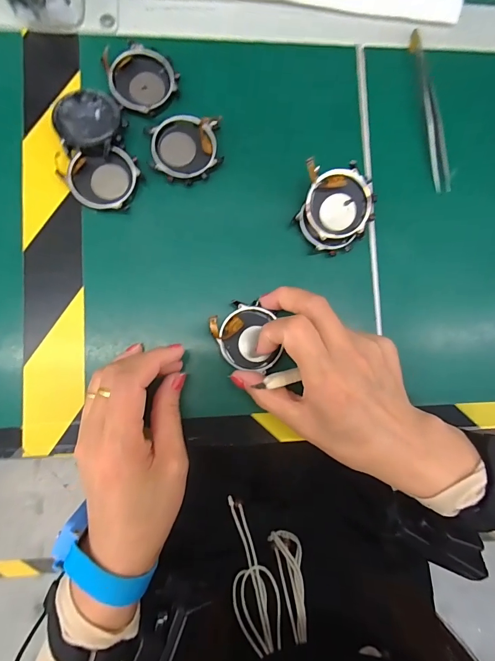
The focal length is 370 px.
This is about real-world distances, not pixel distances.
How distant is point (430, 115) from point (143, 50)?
216 mm

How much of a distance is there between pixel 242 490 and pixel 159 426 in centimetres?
22.5

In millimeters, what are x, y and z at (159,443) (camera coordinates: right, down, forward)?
(-51, 66, 214)

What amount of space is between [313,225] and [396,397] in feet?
0.42

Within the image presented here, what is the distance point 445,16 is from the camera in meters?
0.29

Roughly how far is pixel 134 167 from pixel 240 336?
5.43 inches

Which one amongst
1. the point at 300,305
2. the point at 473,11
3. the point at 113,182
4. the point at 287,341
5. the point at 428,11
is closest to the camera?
the point at 287,341

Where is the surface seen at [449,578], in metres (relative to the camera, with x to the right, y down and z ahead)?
(0.587, 0.717, 1.065)

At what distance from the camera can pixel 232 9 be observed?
11.01 inches

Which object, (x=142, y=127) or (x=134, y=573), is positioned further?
(x=142, y=127)

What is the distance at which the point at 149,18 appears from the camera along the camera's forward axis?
10.78 inches

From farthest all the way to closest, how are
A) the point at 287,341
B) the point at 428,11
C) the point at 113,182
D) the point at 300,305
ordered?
the point at 428,11 > the point at 113,182 > the point at 300,305 > the point at 287,341

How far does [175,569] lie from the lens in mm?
322

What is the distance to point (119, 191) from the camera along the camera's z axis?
0.843ft

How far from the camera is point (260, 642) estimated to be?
30.1 centimetres

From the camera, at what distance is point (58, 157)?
24.3 cm

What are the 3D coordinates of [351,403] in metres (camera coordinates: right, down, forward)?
(0.058, 0.041, 0.203)

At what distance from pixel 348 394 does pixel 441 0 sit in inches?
12.61

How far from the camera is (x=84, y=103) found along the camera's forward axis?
0.815 feet

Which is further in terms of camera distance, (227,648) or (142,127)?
(227,648)

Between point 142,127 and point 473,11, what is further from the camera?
point 473,11

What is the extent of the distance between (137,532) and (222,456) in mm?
213

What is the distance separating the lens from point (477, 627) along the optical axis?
1.01 m
